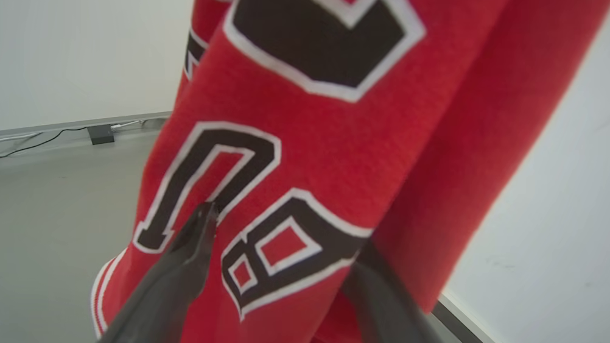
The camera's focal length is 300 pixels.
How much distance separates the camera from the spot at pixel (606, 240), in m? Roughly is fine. 0.46 m
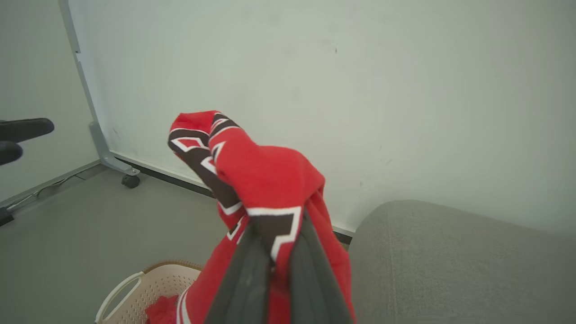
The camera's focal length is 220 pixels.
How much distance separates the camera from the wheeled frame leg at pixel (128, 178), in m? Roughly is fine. 0.90 m
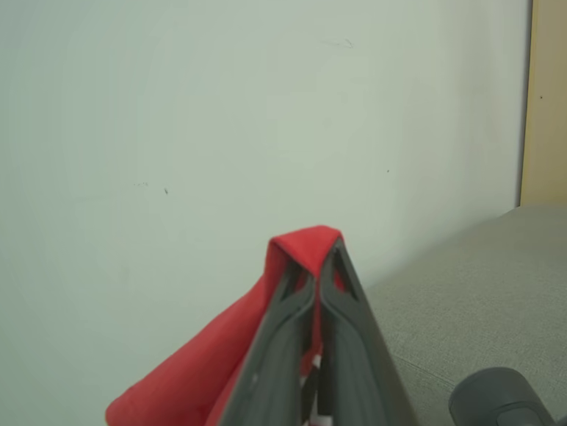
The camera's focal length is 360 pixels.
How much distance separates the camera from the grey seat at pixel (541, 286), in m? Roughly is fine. 0.67 m
